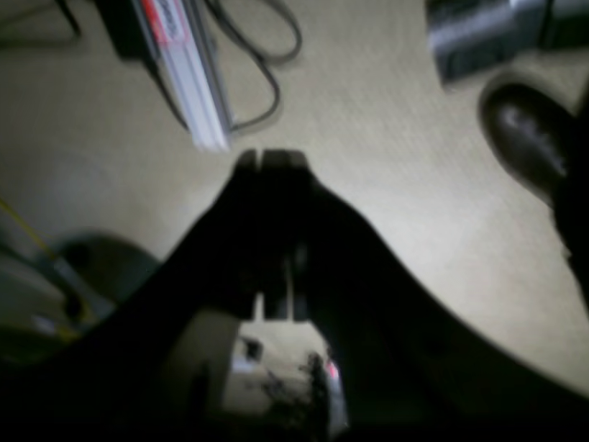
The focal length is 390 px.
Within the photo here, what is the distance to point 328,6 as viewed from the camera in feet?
1.725

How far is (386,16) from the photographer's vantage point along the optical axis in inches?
20.68

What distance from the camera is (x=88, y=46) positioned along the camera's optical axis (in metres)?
0.646

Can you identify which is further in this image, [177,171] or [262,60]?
[177,171]

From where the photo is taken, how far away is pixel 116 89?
0.701 meters

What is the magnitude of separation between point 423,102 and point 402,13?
0.447ft

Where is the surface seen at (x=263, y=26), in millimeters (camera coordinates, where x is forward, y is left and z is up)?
(555, 45, 277)

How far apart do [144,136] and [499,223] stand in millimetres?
699

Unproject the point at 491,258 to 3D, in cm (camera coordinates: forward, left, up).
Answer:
(79.7, -39.2, -7.3)

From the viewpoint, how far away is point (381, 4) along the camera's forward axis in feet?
1.695

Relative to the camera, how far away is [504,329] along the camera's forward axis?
933 mm

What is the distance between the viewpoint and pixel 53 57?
67.1 cm

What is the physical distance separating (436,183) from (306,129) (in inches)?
9.81

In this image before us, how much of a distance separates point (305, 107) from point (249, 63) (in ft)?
0.359

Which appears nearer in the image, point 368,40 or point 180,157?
point 368,40

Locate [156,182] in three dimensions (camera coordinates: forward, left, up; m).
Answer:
(0.856, 0.303, 0.085)

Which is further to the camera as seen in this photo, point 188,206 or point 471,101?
point 188,206

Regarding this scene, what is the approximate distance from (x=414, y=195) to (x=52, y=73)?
692 millimetres

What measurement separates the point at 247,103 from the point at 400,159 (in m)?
0.275

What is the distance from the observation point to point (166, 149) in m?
0.788

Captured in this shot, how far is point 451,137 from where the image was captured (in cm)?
63.3
